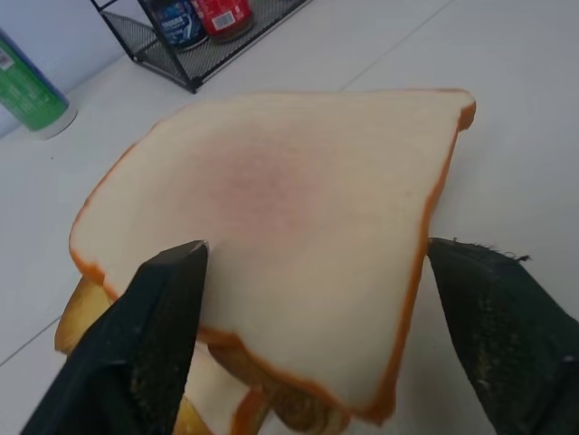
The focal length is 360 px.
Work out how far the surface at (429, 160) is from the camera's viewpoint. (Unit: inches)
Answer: roughly 4.3 in
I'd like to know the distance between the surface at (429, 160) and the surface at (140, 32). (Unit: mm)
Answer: roughly 360 mm
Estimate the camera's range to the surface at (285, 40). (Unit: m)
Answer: roughly 0.350 m
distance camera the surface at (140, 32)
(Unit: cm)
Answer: roughly 36.0 cm
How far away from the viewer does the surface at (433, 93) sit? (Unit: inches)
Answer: roughly 5.0 in
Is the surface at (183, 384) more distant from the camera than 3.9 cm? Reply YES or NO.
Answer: YES
